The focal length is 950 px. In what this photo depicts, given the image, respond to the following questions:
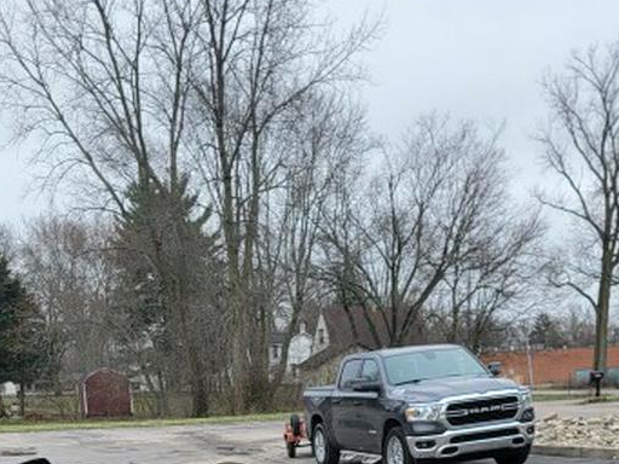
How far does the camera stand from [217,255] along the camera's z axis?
42.3 meters

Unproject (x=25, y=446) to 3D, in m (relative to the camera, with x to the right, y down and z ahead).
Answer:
(-6.69, 5.07, 22.39)

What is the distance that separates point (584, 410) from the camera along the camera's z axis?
1088 inches

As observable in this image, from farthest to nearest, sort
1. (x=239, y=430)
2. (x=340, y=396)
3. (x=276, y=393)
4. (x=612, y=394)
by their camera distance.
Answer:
1. (x=612, y=394)
2. (x=276, y=393)
3. (x=239, y=430)
4. (x=340, y=396)

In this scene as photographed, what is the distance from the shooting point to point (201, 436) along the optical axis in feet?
80.1

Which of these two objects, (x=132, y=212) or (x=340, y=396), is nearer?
(x=340, y=396)

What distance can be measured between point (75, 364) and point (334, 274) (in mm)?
18514

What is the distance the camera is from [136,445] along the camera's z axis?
2180 centimetres

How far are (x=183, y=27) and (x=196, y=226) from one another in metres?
8.56

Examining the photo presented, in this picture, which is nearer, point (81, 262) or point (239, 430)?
point (239, 430)

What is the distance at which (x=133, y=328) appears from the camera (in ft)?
162

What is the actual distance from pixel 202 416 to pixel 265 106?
1340 centimetres

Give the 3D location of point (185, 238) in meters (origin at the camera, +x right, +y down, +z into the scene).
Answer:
(-5.30, 0.29, 40.62)

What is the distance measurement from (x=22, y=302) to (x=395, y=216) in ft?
81.5

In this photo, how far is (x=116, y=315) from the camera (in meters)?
49.5

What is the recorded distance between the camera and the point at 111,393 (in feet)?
152

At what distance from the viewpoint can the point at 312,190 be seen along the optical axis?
47830mm

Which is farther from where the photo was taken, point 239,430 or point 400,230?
point 400,230

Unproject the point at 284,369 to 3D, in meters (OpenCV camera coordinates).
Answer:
(-1.09, 6.01, 41.52)

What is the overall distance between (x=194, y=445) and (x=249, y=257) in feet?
62.4

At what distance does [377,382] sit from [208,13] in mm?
29242

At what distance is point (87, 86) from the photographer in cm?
4016

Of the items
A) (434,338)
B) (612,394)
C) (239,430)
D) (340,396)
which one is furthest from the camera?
(434,338)
